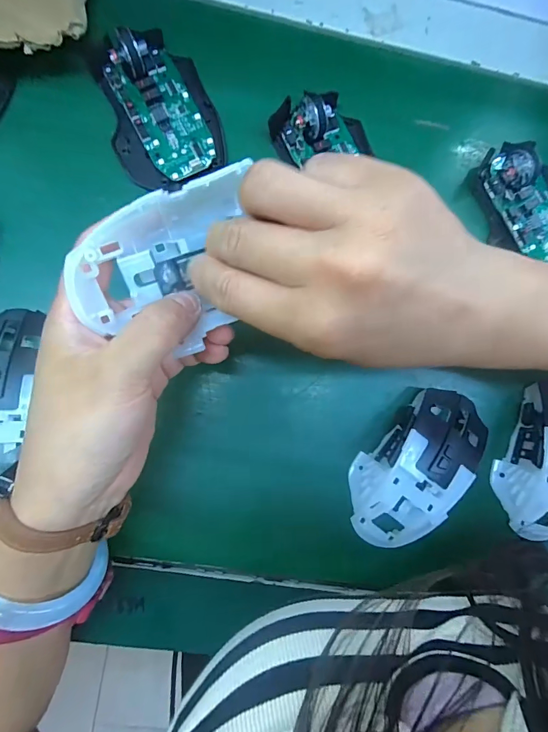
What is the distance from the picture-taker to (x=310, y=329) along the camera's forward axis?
0.433 feet

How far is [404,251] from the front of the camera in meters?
0.13

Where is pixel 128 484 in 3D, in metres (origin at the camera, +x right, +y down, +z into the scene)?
(-0.071, 0.058, 0.189)

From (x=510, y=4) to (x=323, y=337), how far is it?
1.261 ft

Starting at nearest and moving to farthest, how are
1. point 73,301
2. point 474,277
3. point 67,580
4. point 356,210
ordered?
point 356,210
point 474,277
point 73,301
point 67,580

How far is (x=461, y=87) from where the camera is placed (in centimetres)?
31.9

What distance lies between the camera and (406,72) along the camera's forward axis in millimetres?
313

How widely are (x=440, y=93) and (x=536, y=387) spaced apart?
250 mm

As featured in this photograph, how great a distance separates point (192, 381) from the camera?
0.26 m

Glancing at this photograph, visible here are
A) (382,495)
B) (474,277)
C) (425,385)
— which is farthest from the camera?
(425,385)

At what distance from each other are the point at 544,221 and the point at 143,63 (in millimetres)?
310

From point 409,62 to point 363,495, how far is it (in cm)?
33.4

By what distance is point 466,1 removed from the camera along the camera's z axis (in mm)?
312

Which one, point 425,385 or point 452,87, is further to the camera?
point 452,87

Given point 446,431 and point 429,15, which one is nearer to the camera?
point 446,431

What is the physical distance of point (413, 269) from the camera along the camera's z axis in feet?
0.43

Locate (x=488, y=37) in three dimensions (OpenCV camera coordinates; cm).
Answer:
(17.4, -26.6, 31.5)

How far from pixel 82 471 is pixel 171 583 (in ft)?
0.49

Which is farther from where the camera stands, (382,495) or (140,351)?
(382,495)

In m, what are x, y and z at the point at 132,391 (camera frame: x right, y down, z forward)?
(-0.056, 0.010, 0.155)

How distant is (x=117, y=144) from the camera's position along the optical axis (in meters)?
0.27

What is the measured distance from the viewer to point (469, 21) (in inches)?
12.32

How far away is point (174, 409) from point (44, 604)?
0.399 feet
